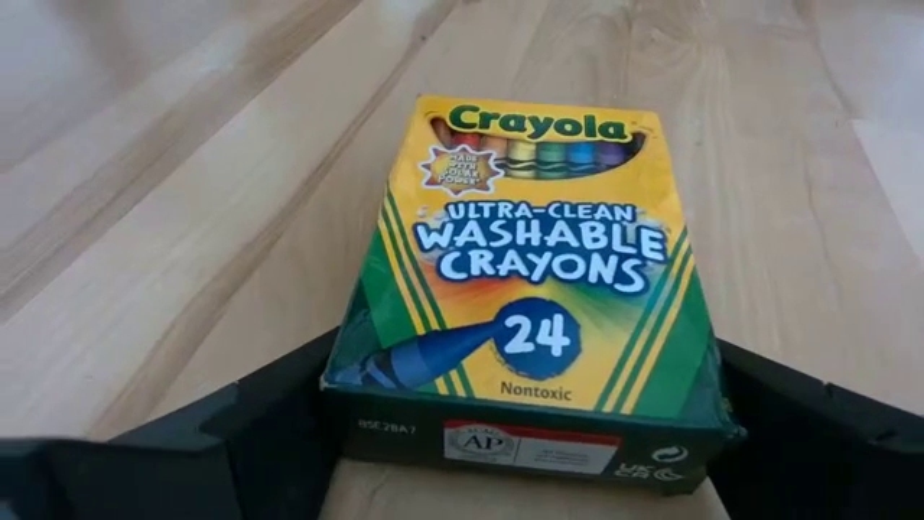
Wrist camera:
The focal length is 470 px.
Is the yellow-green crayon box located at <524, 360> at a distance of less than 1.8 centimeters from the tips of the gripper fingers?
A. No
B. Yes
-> A
